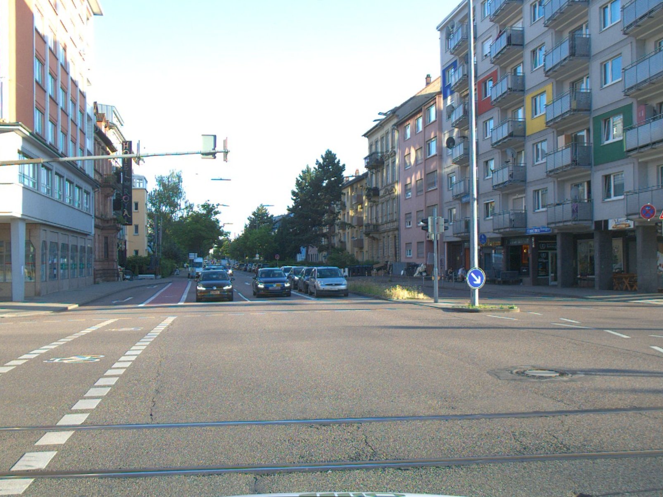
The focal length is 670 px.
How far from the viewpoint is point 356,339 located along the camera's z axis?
11.6 meters

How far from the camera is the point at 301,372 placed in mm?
8565

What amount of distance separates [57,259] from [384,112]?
3992cm

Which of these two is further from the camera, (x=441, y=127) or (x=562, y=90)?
(x=441, y=127)

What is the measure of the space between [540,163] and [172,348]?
113ft

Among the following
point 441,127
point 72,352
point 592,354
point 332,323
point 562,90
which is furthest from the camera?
point 441,127

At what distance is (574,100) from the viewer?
36.1 meters

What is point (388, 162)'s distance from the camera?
73.6 m

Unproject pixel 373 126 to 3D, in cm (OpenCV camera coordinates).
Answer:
(500, -1371, 7882)

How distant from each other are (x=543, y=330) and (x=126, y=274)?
191 feet

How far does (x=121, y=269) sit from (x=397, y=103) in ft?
108

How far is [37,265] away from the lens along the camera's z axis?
38.0 m

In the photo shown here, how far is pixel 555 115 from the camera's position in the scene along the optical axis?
39.0 m

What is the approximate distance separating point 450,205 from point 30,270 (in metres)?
33.2

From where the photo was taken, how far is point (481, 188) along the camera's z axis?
49.6 m

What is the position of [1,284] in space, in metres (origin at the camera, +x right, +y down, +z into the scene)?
(-18.73, 1.97, 37.60)

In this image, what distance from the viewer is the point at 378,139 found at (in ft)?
258

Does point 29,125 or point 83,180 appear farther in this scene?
point 83,180

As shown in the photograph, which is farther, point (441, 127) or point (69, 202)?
point (441, 127)

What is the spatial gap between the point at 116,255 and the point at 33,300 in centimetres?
4448

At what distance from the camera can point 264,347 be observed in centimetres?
1089

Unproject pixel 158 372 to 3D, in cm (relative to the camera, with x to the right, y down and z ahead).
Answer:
(-227, 155, 872)

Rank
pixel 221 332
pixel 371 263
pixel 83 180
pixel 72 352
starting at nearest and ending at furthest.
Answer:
pixel 72 352 < pixel 221 332 < pixel 83 180 < pixel 371 263
